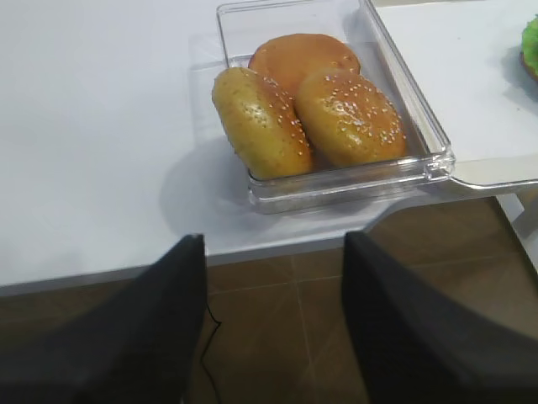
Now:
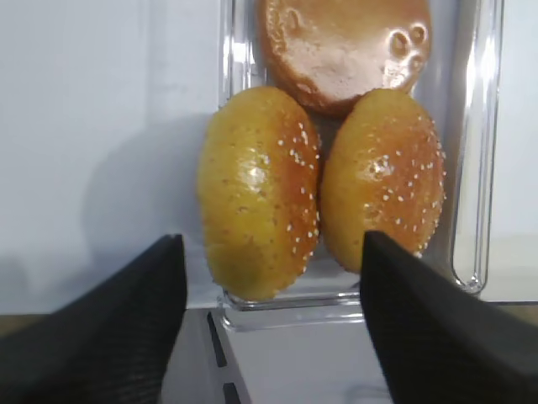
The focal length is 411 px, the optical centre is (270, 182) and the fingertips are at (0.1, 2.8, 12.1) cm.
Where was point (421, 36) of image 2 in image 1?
[350, 60]
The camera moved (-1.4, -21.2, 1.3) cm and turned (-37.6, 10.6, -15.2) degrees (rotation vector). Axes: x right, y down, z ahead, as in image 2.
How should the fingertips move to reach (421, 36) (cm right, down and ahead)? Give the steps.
Same point in image 1: (350, 60)
Lens distortion: small
Without the rotation = (350, 60) rotated by (37.6, -10.6, 15.2) degrees = (388, -327)
Parallax in y = -327 - 36 = -363 px
Pixels from centre = -327 - 182 = -509 px
Depth = (focal length × move down - pixels from centre × move ahead) / parallax = (411 × (-21.2) - (-509) × 1.3) / (-363) = (-8713.2 - (-661.7)) / (-363) = -8051.5 / (-363) = 22.2 cm
Right of the camera = (x - centre x) × depth / focal length = (421 - 270) × 22.2 / 411 = 8.2 cm
Down from the camera = (y - centre y) × depth / focal length = (36 - 182) × 22.2 / 411 = -7.9 cm
From the fingertips = (right, down, depth) - fingertips = (8.2, -7.9, 22.2) - (0.1, 2.8, 12.1) = (8.1, -10.7, 10.1) cm
Between the fingers? no
